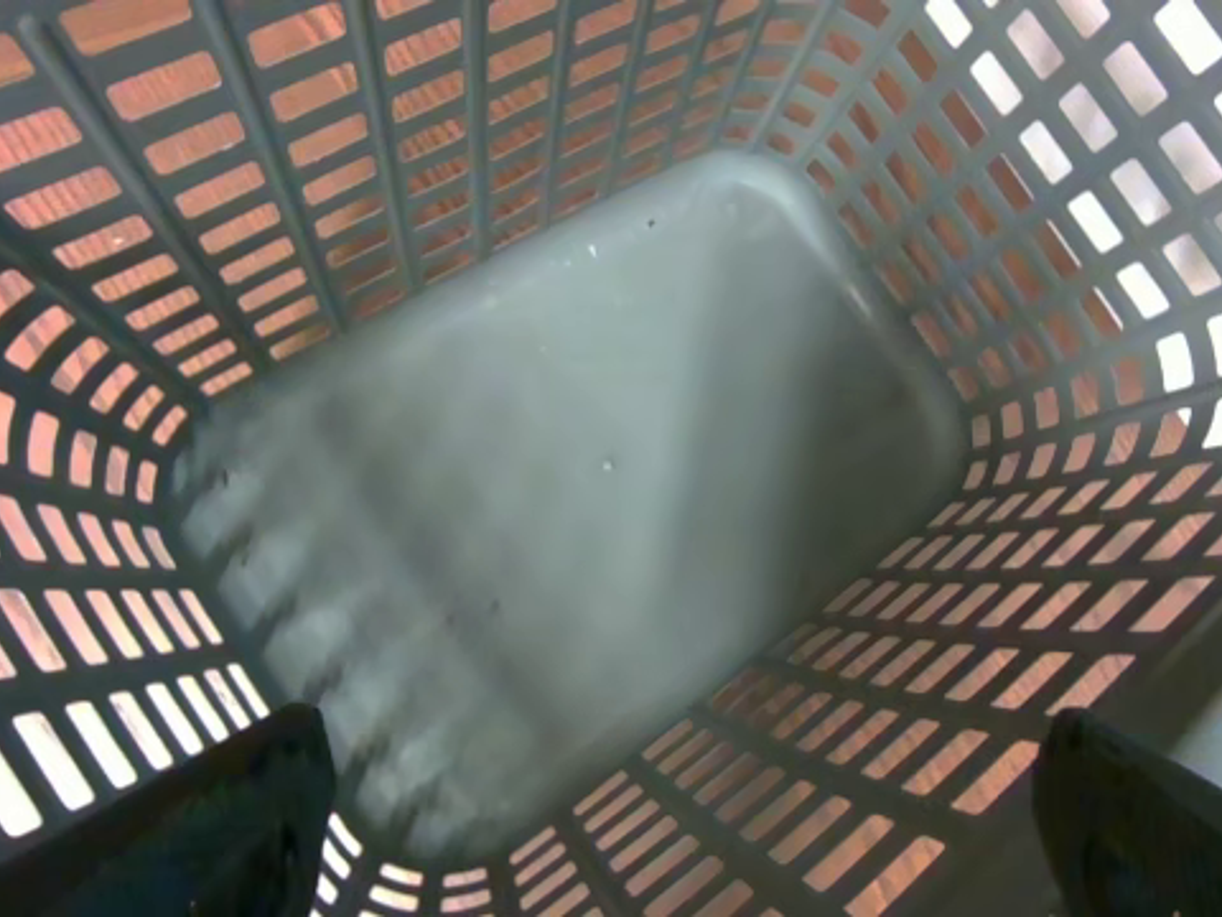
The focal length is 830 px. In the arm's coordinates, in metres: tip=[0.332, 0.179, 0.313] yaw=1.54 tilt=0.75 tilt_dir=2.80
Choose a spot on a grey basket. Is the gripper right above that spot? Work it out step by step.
Grey basket: at (1080, 380)
Where the gripper would land: (495, 691)
Error right in the picture ≈ 0.221 m
Error up in the picture ≈ 0.128 m
Picture right, in the arm's axes = (cos(yaw), sin(yaw)) = (cos(1.54), sin(1.54)) = (0.031, 1.000)
Picture up, in the arm's axes = (-sin(yaw), cos(yaw)) = (-1.000, 0.031)
Move = error right × picture right + error up × picture up = 0.221 × (0.031, 1.000) + 0.128 × (-1.000, 0.031) = (-0.121, 0.225) m
New position = tip + move = (0.332, 0.179) + (-0.121, 0.225) = (0.211, 0.404) m
Distance to move = √((-0.121)² + 0.225²) = 0.255 m
Lined up (within 0.02 m)? 0.255 ≥ 0.02, so no
